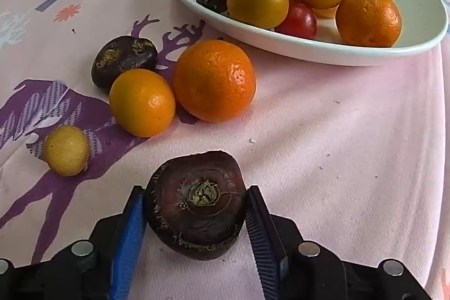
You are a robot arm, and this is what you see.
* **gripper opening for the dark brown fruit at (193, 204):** 1.5 inches
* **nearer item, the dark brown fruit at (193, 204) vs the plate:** The dark brown fruit
